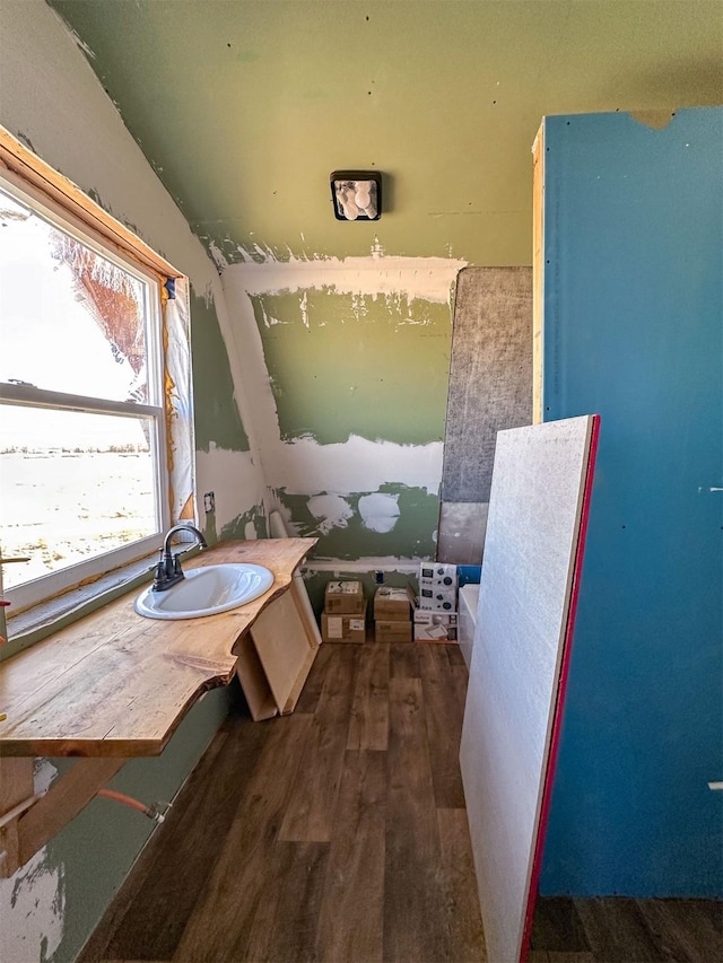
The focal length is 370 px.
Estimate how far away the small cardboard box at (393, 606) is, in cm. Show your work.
Endpoints: (373, 603), (413, 603)
True size ≈ 29.7 cm
Apparent size = 413 − 373 = 40 px
Depth = focal length × true size / apparent size = 370 × 29.7 / 40 = 274.7 cm
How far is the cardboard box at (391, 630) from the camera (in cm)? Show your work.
Endpoints: (374, 631), (412, 631)
True size ≈ 28.3 cm
Apparent size = 412 − 374 = 38 px
Depth = focal length × true size / apparent size = 370 × 28.3 / 38 = 275.6 cm
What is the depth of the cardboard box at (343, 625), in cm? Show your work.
Endpoints: (320, 627), (366, 627)
True size ≈ 33.7 cm
Apparent size = 366 − 320 = 46 px
Depth = focal length × true size / apparent size = 370 × 33.7 / 46 = 271.1 cm
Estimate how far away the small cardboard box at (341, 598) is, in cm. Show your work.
Endpoints: (324, 598), (364, 598)
True size ≈ 29.9 cm
Apparent size = 364 − 324 = 40 px
Depth = focal length × true size / apparent size = 370 × 29.9 / 40 = 276.6 cm
